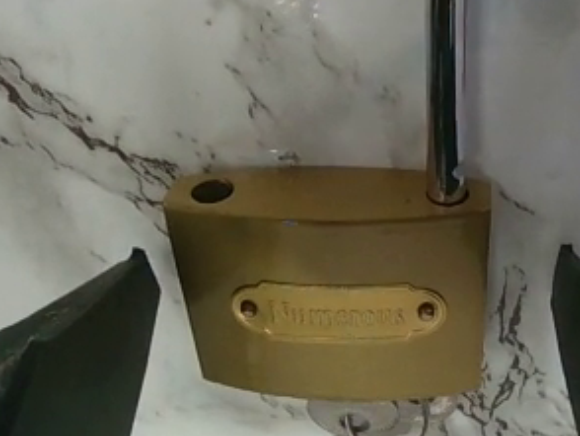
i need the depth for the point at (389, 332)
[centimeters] 14.3 cm
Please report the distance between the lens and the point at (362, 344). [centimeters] 14.5 cm
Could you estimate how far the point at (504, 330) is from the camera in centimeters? 15.8 cm
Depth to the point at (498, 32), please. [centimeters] 12.0 cm
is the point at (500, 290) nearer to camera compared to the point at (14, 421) no
